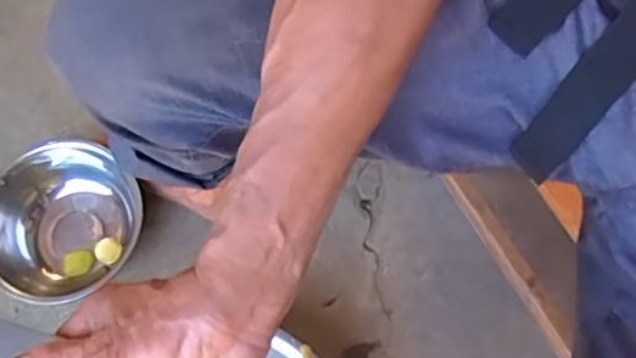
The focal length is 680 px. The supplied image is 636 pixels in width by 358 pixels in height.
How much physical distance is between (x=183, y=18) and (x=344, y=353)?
0.52 m

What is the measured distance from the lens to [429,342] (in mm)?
807

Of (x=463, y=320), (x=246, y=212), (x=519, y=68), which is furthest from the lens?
(x=463, y=320)

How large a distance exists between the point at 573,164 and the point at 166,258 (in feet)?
1.75

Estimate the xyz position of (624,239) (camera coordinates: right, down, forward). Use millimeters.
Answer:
(191, 37, 431)

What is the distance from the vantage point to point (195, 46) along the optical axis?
391 millimetres

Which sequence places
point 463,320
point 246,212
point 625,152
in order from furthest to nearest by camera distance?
point 463,320
point 625,152
point 246,212

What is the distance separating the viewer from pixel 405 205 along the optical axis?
84.9cm

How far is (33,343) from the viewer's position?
1.235 feet

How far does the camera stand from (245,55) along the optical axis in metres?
0.40

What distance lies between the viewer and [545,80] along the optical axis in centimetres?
43.3

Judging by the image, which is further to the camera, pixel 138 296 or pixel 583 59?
pixel 583 59

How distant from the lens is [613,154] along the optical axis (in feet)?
1.30

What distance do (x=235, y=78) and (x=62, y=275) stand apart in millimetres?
526

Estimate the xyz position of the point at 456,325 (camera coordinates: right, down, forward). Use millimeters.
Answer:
(163, 173, 817)

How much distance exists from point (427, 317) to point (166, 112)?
0.50 m

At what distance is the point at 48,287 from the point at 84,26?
47.7cm

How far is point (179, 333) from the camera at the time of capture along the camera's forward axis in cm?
33.8

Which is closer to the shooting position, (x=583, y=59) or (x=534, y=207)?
(x=583, y=59)

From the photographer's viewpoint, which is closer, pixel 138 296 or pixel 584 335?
pixel 138 296

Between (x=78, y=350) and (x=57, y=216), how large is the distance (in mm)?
531

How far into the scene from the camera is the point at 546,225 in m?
0.85

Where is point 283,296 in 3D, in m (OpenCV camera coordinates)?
(-0.018, 0.061, 0.358)
